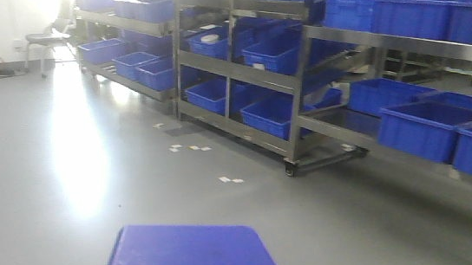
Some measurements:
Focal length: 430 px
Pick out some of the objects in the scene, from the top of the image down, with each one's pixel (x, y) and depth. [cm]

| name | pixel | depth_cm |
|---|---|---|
| blue plastic bin | [460, 30] | 170.5 |
| blue plastic bin | [219, 49] | 299.7 |
| blue plastic bin | [159, 75] | 347.2 |
| blue plastic bin | [210, 95] | 343.6 |
| blue plastic bin | [367, 96] | 241.0 |
| blue plastic bin | [446, 98] | 217.3 |
| metal shelving rack | [342, 124] | 227.1 |
| blue plastic bin | [425, 130] | 176.3 |
| blue plastic bin | [462, 158] | 166.3 |

